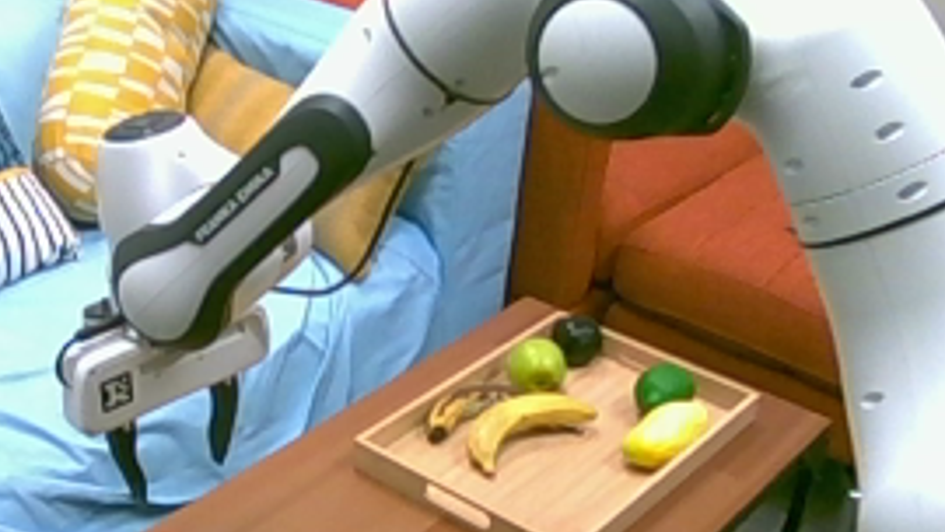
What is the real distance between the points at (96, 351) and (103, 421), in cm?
6.4
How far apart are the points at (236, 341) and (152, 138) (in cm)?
22.9
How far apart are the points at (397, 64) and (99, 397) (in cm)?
42.0
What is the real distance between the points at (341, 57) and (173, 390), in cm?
39.9
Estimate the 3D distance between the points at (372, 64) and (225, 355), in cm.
40.1
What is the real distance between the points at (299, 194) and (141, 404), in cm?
33.7
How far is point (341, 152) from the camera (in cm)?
89.9
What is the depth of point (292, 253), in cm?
108.0
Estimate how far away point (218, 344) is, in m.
1.228
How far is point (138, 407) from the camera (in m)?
1.203
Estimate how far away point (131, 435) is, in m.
1.223
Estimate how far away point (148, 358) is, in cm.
118.9
